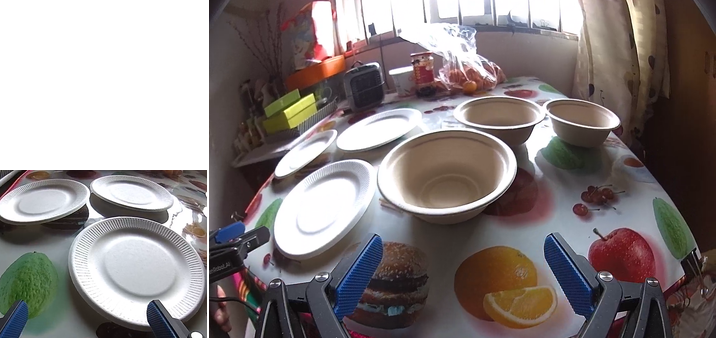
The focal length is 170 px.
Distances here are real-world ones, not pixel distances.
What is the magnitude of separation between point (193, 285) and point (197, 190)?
0.437 m

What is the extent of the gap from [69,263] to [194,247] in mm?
200

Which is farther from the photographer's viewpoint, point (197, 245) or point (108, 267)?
point (197, 245)

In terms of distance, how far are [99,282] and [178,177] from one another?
1.868 ft

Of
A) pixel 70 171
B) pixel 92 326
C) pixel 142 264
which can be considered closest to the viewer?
pixel 92 326

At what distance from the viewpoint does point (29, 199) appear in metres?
0.288

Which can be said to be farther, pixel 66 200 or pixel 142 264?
pixel 66 200

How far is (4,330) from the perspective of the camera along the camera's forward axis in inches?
2.74

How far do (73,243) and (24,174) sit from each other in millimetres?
358

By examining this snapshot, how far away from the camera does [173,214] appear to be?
12.13 inches

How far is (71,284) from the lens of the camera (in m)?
0.175

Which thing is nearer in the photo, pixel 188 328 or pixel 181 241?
pixel 188 328

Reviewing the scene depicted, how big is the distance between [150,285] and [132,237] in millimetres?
82

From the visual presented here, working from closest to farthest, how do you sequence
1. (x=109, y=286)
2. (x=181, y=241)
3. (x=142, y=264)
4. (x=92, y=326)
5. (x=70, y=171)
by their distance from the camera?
(x=92, y=326)
(x=109, y=286)
(x=142, y=264)
(x=181, y=241)
(x=70, y=171)

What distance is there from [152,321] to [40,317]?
10.4 cm

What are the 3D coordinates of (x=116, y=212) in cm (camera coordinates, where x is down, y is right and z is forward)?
(-7.1, 2.4, 28.1)

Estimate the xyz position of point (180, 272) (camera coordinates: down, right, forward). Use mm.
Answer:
(24, 101, 199)

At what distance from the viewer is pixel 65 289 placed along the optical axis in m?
0.169

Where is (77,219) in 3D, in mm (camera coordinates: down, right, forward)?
(-55, -41, 259)

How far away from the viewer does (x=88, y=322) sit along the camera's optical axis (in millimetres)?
147

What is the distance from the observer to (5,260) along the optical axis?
186 mm

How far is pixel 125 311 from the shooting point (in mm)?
150

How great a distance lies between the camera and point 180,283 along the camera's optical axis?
187 millimetres
